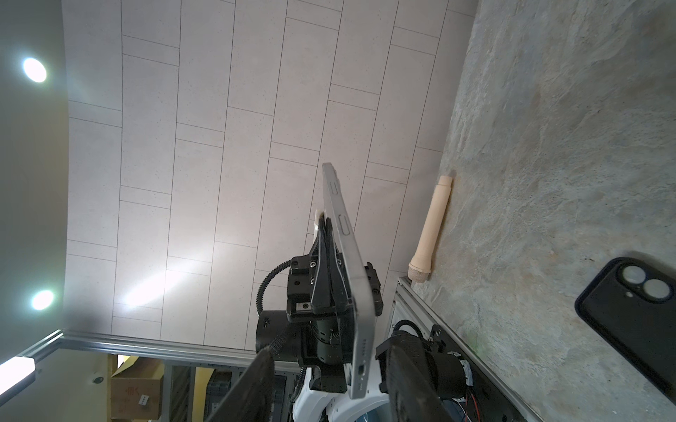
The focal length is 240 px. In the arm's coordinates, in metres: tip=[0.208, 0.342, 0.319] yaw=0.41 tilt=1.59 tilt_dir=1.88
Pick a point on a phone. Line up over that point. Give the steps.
Phone: pixel (360, 364)
Where the gripper would land: right of the picture
Offset right in the picture ≈ -0.009 m
Offset up in the picture ≈ 0.009 m
Picture right, in the arm's axes = (cos(yaw), sin(yaw)) = (cos(0.41), sin(0.41)) = (0.917, 0.399)
Picture up, in the arm's axes = (-sin(yaw), cos(yaw)) = (-0.399, 0.917)
Move = offset right * picture right + offset up * picture up = -0.009 * (0.917, 0.399) + 0.009 * (-0.399, 0.917) = (-0.012, 0.005) m
Goal = tip + move = (0.208, 0.342) + (-0.012, 0.005) = (0.196, 0.347) m
Distance to move = sqrt((-0.012)^2 + 0.005^2) = 0.013 m
Lined up before moving (within 0.02 m)? 0.013 < 0.02, so yes
